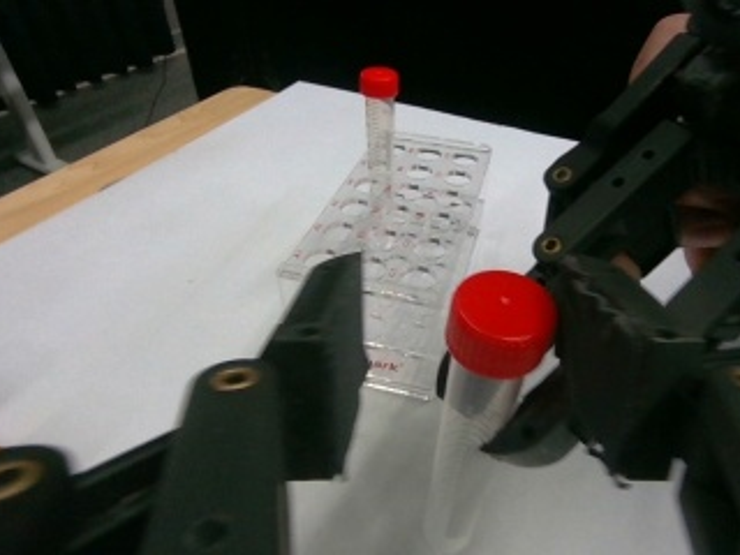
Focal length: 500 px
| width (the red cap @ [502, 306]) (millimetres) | 20 |
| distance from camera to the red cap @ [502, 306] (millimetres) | 98 |
